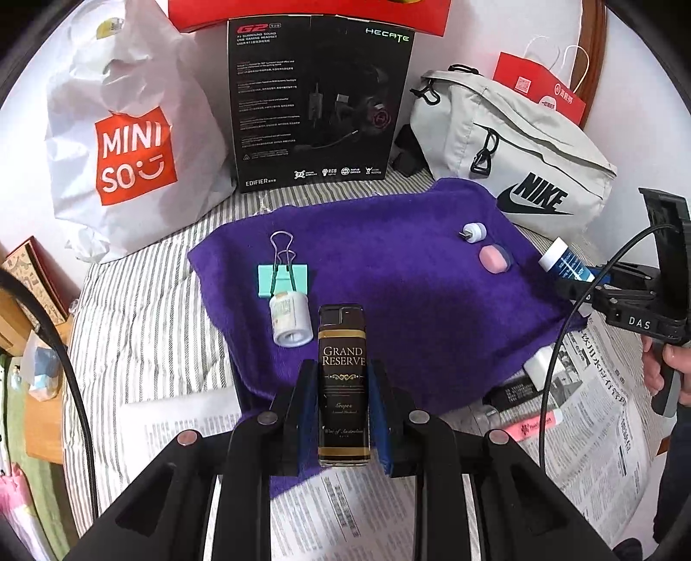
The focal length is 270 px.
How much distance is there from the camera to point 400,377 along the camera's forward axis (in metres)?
0.19

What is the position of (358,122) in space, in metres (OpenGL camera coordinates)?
(0.022, 0.223, -0.279)

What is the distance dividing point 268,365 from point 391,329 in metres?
0.10

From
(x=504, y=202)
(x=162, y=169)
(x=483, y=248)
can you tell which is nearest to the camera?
(x=162, y=169)

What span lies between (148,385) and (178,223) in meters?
0.18

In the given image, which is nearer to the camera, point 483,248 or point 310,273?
point 310,273

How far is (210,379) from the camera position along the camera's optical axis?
0.18 meters

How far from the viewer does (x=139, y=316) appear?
201mm

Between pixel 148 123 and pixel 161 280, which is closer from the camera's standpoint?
pixel 148 123

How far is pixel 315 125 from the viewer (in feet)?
0.88

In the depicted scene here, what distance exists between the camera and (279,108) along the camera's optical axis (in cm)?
23.7

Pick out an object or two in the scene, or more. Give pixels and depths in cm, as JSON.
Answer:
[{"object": "towel", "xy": [389, 294], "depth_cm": 23.3}]

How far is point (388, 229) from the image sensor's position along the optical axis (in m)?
0.28

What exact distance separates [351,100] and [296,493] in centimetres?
38.3

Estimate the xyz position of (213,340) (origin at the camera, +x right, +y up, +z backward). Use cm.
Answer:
(-10.5, -3.3, -19.8)

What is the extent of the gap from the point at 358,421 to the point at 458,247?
0.24 m

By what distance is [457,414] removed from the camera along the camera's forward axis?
0.578 ft

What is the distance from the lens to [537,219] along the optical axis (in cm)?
30.9
